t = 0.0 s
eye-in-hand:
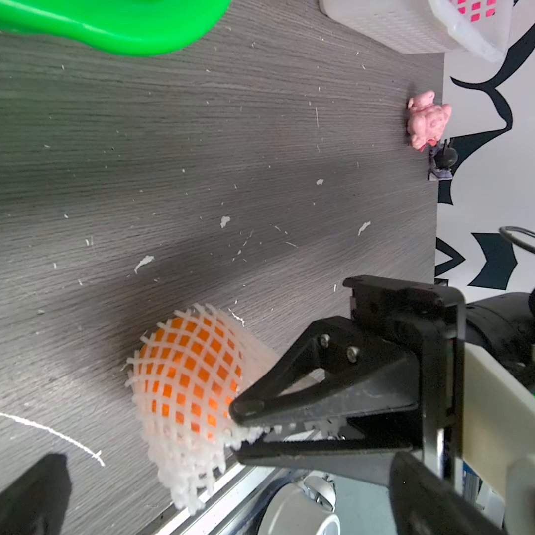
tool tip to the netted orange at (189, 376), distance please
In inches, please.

3 inches.

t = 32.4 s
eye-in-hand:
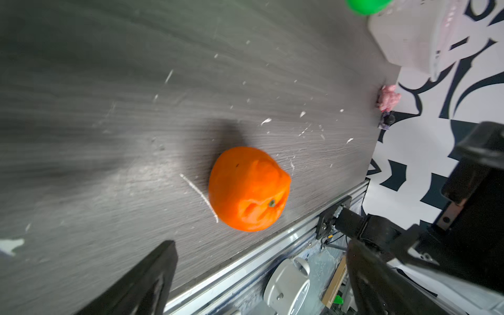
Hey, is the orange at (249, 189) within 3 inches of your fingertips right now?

Yes.

